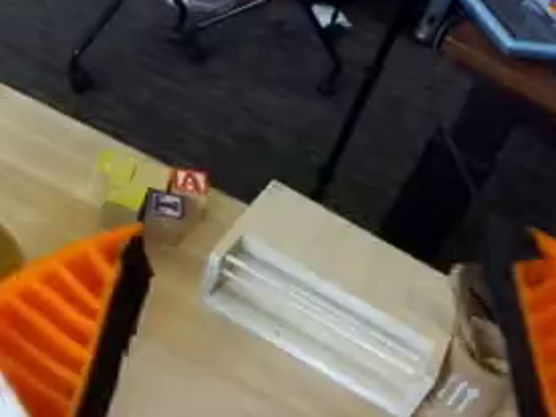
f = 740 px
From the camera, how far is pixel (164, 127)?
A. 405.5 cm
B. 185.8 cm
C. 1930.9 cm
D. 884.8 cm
B. 185.8 cm

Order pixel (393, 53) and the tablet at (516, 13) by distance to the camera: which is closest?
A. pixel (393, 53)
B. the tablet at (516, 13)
B. the tablet at (516, 13)

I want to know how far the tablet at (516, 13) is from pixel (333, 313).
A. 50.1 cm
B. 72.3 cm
B. 72.3 cm

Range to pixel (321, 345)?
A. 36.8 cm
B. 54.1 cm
B. 54.1 cm

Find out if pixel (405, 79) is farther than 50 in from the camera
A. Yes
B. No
A. Yes

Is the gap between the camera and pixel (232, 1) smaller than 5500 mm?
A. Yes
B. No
A. Yes

